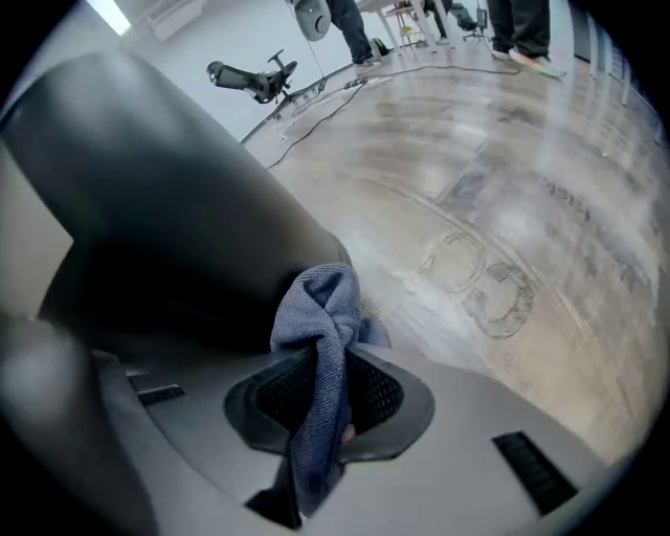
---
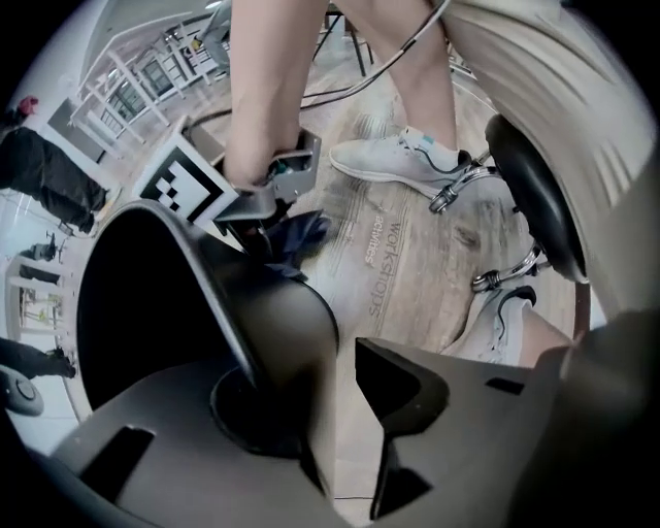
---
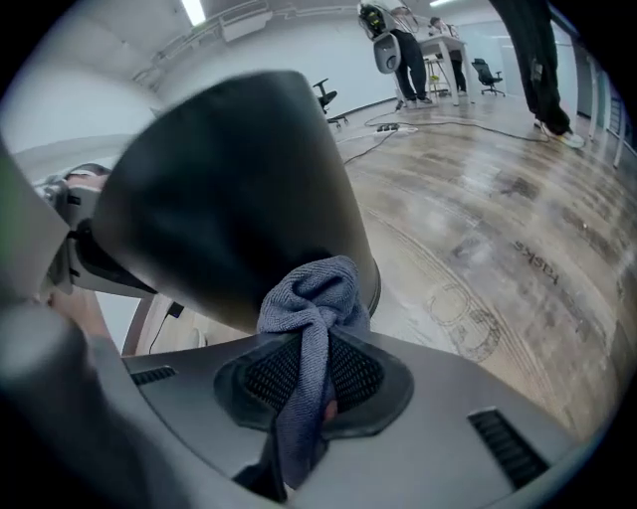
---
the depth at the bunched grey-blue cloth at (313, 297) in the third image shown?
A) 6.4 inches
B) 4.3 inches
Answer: B
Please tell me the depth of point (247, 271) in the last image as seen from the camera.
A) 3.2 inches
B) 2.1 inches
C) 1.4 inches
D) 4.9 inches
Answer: A
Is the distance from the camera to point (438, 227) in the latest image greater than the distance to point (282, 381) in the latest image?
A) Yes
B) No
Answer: A
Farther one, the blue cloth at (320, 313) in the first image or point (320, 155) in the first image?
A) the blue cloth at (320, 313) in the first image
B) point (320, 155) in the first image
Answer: B
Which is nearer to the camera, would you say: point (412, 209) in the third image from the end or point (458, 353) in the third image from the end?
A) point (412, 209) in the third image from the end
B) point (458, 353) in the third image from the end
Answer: B
